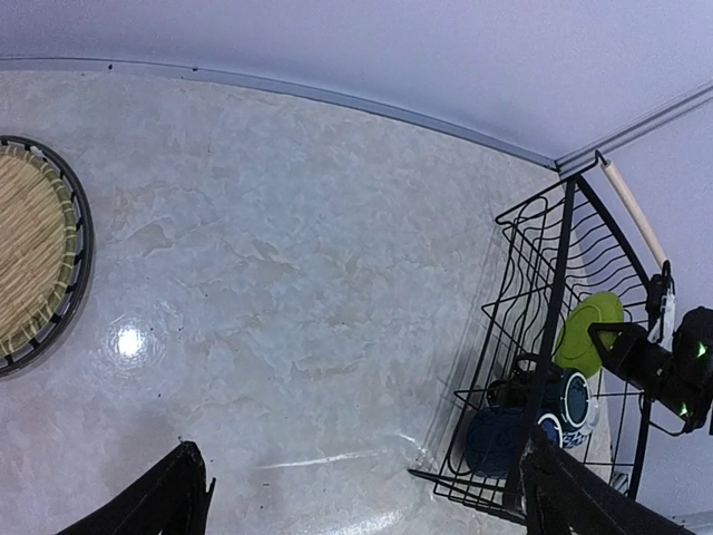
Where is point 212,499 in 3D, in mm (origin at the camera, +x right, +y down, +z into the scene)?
(-126, 201, 285)

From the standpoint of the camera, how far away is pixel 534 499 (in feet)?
0.272

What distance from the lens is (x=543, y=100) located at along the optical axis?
580 millimetres

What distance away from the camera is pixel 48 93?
289 mm

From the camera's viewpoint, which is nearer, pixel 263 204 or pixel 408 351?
pixel 263 204

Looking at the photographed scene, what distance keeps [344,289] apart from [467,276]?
19.2cm

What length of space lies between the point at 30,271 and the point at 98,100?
0.196 metres

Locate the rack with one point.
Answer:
(557, 290)

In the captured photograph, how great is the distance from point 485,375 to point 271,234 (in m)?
0.325

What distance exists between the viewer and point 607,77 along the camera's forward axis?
50.9cm

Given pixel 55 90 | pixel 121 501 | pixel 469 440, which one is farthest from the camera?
pixel 469 440

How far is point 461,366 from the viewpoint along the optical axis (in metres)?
0.472

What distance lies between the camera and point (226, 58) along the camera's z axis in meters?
0.409

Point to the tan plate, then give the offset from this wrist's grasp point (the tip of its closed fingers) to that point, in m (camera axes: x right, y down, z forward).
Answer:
(35, 258), offset (-0.252, -0.059, 0.140)

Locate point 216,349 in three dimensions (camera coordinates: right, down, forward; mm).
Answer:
(-125, 72, 329)

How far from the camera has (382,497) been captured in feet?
1.209

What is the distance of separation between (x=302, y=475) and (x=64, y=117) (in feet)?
1.386

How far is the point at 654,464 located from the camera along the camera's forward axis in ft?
1.931

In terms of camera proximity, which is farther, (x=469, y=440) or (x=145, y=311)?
(x=469, y=440)
